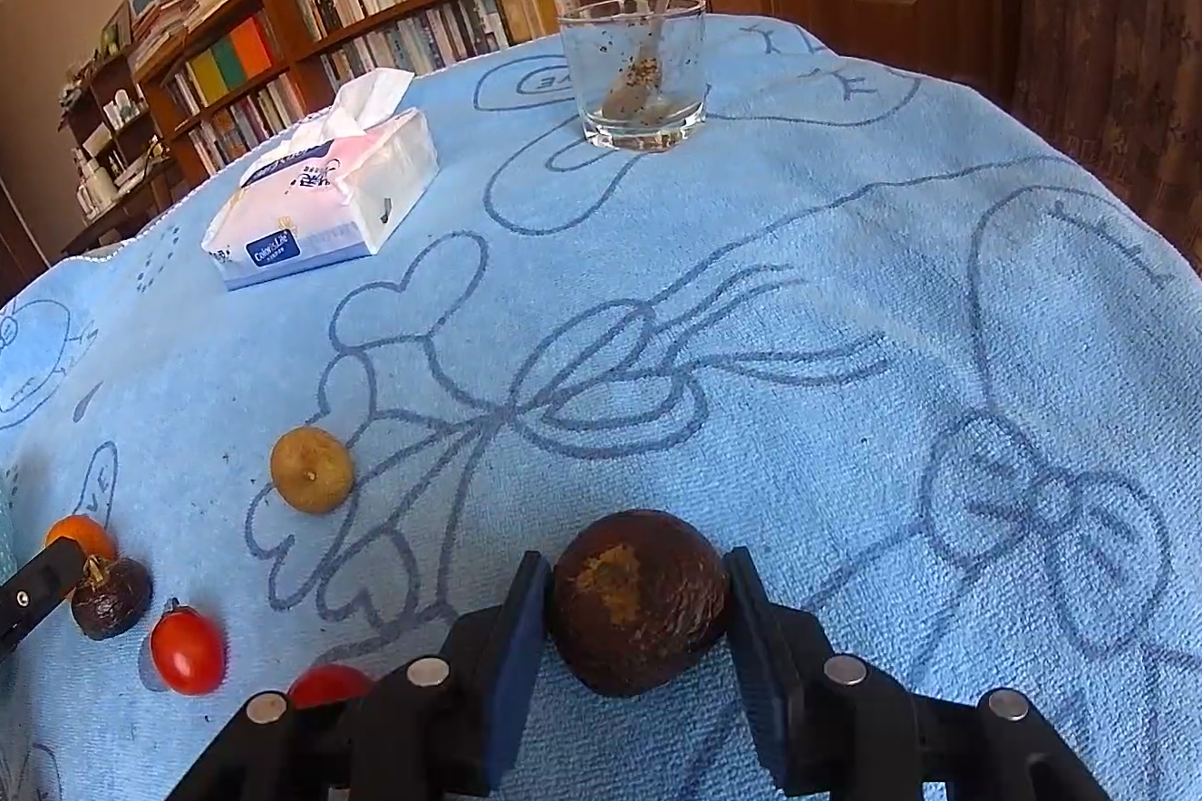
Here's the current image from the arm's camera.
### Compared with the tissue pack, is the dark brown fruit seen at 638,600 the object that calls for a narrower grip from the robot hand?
yes

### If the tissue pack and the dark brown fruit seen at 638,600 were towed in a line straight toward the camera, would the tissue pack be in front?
no

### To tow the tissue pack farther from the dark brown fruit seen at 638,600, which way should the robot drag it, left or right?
left

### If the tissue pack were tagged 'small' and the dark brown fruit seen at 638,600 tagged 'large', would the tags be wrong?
yes

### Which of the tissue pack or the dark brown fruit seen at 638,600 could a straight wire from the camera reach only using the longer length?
the tissue pack

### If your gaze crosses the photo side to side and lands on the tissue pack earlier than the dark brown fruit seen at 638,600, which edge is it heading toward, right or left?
right

